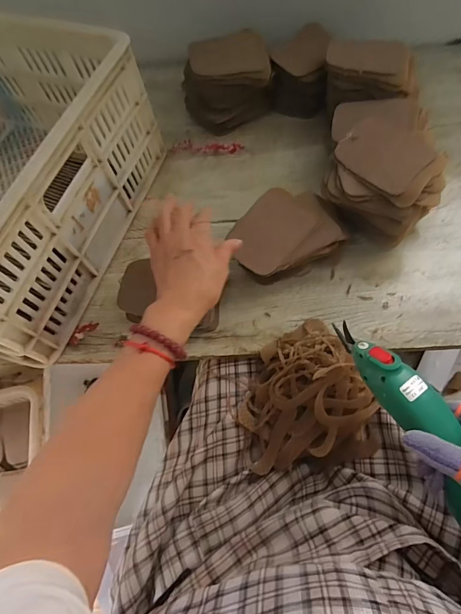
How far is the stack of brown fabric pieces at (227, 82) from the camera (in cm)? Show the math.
Opposite edges: (227, 34), (227, 132)
Actual span ≈ 16.6 cm
Span in pixels = 132 - 34 = 98 px
Focal length ≈ 370 px
Distance from the camera = focal length × actual span / span in pixels = 370 × 16.6 / 98 = 62.7 cm
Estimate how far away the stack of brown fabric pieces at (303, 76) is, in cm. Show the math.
Opposite edges: (309, 23), (301, 118)
Actual span ≈ 16.6 cm
Span in pixels = √((309 - 301)² + (118 - 23)²) = 95 px
Distance from the camera = focal length × actual span / span in pixels = 370 × 16.6 / 95 = 64.7 cm
